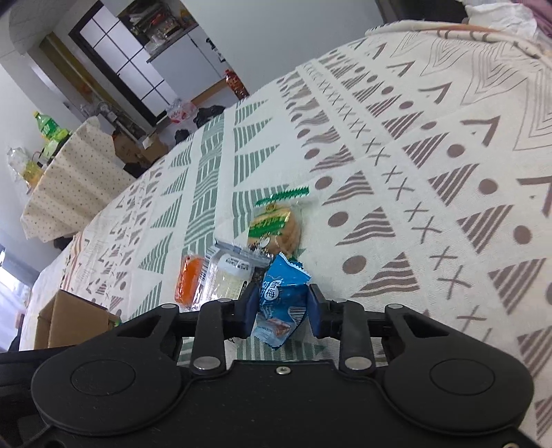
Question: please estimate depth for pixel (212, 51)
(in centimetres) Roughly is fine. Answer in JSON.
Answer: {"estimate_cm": 201}

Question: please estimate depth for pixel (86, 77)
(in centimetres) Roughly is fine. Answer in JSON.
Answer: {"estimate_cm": 209}

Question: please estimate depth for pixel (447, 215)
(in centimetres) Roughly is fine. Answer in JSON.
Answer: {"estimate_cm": 16}

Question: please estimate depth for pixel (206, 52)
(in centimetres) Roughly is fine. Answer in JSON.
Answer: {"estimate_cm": 200}

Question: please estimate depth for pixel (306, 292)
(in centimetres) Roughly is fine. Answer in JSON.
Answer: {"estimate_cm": 13}

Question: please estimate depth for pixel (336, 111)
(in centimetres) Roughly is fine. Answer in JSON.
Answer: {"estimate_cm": 30}

